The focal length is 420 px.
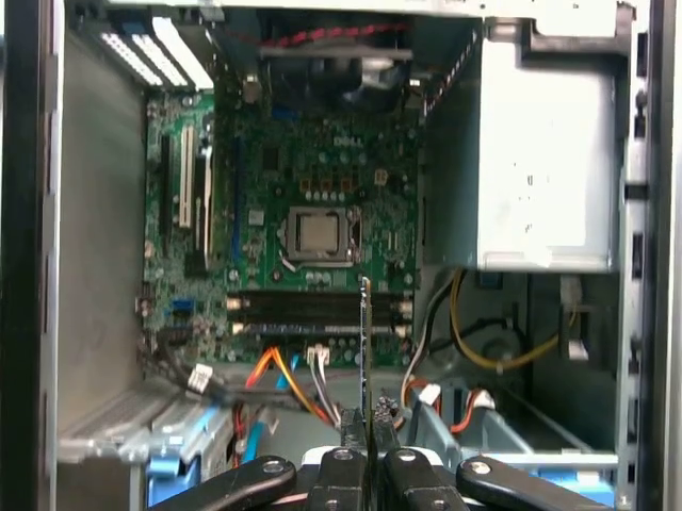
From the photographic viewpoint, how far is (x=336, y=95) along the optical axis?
0.30 metres

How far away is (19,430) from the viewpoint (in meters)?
0.22

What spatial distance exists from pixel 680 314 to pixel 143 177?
404 millimetres

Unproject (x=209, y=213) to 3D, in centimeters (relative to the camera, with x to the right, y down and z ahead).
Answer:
(-9.5, -3.5, 30.7)

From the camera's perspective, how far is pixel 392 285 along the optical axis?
1.247 feet

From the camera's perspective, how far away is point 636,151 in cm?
23.1

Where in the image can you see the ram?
(366,341)

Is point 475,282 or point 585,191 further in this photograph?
point 475,282

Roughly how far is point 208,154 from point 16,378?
18.1 cm

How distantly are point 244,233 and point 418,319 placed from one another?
175 millimetres

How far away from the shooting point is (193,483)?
247 mm

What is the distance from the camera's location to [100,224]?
0.31 metres

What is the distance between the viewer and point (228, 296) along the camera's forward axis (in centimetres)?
36.0

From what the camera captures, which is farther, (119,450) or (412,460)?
(119,450)

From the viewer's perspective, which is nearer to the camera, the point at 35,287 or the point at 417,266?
the point at 35,287

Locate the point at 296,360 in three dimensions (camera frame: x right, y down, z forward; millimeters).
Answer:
(-36, 83, 354)

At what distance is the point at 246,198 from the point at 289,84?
122mm

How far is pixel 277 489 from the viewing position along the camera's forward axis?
9.5 cm
